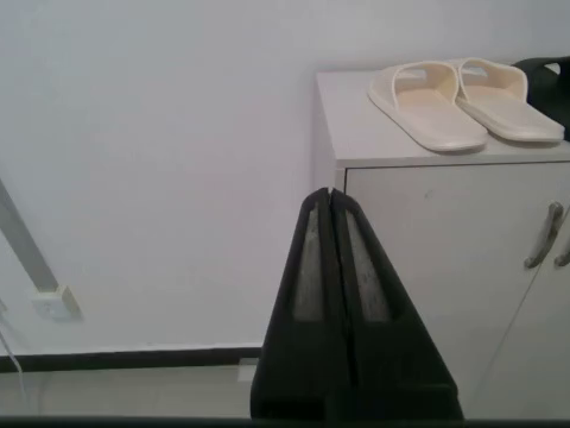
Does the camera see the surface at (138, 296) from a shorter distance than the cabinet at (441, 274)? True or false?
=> false
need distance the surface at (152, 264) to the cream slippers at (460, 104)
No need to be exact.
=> Close to 715 millimetres.
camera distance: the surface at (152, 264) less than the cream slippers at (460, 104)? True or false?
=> false
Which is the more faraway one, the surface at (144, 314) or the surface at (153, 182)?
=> The surface at (144, 314) is farther.
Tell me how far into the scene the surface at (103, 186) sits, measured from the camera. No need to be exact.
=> The camera is 775 millimetres from the surface at (103, 186).
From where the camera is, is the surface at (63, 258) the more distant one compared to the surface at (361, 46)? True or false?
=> true
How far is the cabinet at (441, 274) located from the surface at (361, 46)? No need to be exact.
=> The distance is about 393 millimetres.
